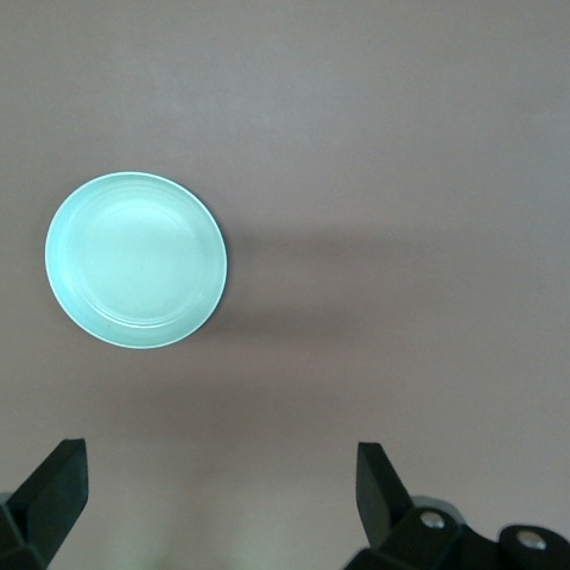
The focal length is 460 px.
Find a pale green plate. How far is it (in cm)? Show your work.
Location: (137, 260)
Endpoints: (45, 260), (227, 260)
Size in the image = 227 - 45 = 182 px
Real size: about 20.0 cm
Distance = focal length * real size / size in the image = 460 * 20.0 / 182 = 50.5 cm
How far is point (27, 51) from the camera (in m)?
0.475
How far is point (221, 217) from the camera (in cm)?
52.0
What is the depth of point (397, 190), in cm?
51.5
